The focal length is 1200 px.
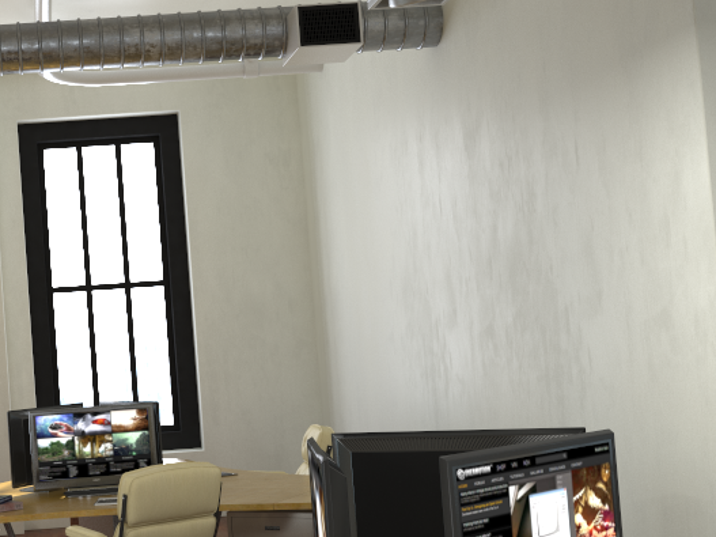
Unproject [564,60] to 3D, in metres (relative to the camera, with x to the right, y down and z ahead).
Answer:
(0.98, -1.03, 6.48)

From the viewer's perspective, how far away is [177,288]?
465 inches

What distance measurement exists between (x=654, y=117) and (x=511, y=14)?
162cm

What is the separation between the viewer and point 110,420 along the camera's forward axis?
7.51m

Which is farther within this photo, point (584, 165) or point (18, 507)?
point (18, 507)

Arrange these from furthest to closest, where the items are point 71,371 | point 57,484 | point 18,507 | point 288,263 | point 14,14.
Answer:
point 71,371
point 288,263
point 14,14
point 57,484
point 18,507

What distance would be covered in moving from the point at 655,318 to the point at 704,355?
15.6 inches

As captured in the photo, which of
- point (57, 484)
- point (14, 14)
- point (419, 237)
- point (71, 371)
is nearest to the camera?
point (57, 484)

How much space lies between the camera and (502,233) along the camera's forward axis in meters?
7.36

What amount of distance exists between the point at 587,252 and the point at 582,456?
2.82 meters

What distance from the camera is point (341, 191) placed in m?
10.7

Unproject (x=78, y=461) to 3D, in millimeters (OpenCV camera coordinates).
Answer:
(-1730, 1217, 7419)

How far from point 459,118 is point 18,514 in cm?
365

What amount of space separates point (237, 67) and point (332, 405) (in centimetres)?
324

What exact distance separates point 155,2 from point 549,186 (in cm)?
433

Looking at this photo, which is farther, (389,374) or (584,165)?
(389,374)

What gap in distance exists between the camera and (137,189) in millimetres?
19608

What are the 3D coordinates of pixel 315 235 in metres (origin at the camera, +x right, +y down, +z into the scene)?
(-0.41, -0.31, 11.69)

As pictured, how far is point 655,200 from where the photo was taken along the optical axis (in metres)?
5.71

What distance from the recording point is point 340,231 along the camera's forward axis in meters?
10.8

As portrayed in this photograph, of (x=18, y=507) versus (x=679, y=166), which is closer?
(x=679, y=166)

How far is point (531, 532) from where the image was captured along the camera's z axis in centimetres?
343

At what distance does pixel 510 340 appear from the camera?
7.34 metres
